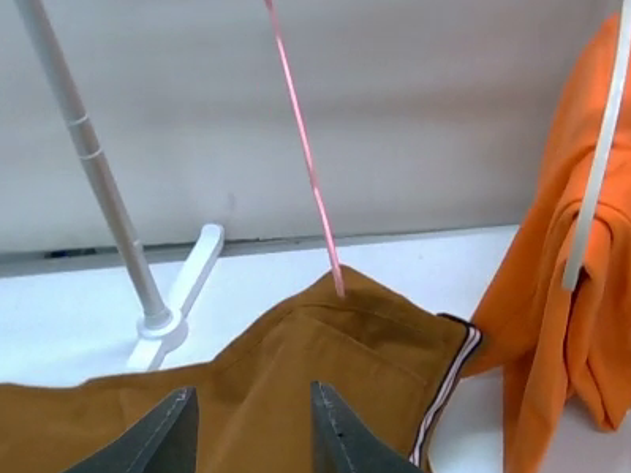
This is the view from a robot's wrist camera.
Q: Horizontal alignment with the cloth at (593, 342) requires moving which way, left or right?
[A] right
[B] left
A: [A]
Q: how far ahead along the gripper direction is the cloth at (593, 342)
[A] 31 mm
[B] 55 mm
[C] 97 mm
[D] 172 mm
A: [D]
